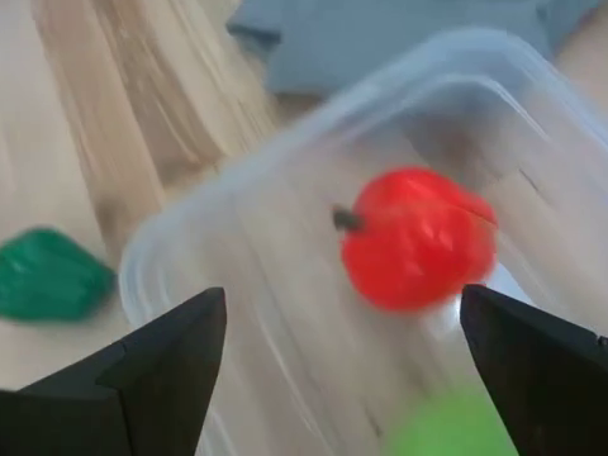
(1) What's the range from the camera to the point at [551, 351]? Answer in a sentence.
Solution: In camera coordinates, the point at [551, 351] has a depth of 7.1cm.
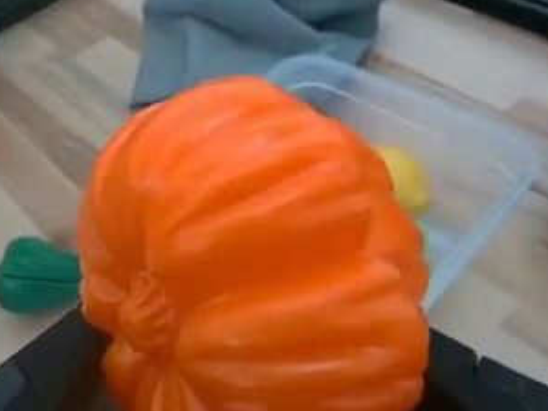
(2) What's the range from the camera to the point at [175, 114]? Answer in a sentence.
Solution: In camera coordinates, the point at [175, 114] has a depth of 8.1cm.
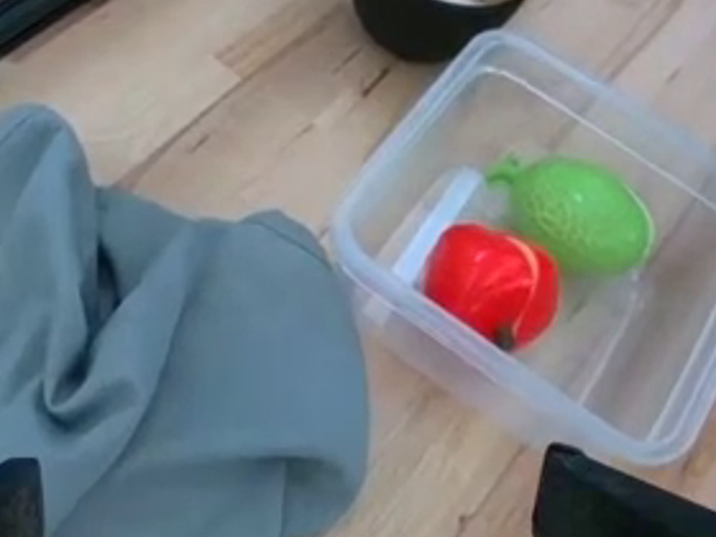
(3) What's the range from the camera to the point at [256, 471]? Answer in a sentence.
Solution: In camera coordinates, the point at [256, 471] has a depth of 31.3cm.
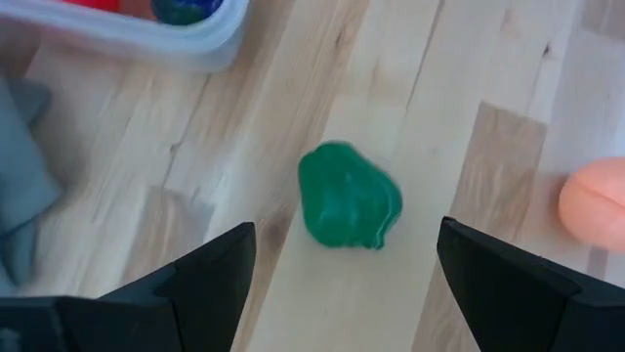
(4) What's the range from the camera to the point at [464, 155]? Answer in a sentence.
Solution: In camera coordinates, the point at [464, 155] has a depth of 19.4cm.
